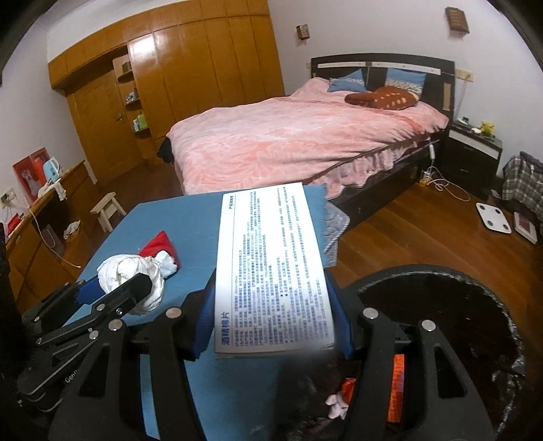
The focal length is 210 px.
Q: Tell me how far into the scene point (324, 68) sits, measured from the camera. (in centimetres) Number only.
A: 204.6
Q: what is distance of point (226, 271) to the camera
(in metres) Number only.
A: 0.101
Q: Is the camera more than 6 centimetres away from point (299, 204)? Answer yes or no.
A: yes
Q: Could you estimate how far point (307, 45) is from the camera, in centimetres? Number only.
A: 205.2
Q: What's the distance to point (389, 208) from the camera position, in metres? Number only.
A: 1.095
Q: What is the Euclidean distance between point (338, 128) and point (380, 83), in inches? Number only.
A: 54.3
